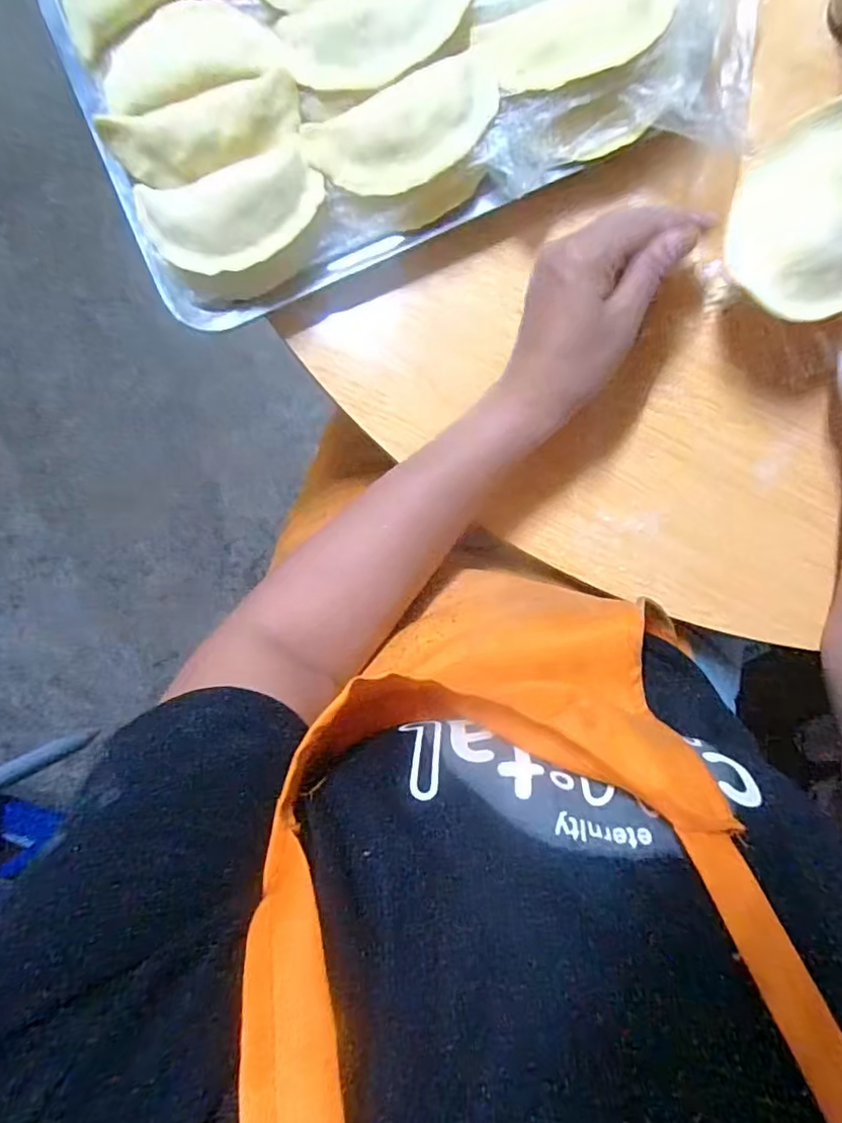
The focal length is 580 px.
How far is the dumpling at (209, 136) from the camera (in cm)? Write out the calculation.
Opposite edges: (104, 144), (297, 92)
Physical size ≈ 11.3 cm
Size in the image = sqrt((297 - 104)^2 + (144 - 92)^2) = 200 px
Depth = focal length * physical size / size in the image = 580 * 11.3 / 200 = 32.8 cm
